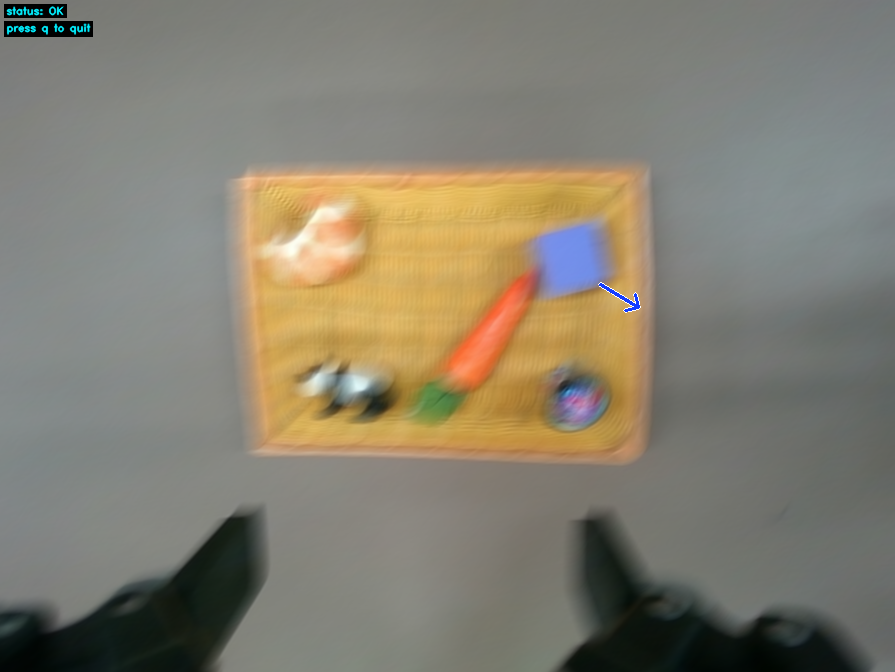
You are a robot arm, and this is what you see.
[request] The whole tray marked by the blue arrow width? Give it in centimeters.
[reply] 27.9 centimeters.
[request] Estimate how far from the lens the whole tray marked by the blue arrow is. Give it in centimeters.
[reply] 51.5 centimeters.
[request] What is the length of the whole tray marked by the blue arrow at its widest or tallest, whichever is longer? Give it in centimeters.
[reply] 40.0 centimeters.
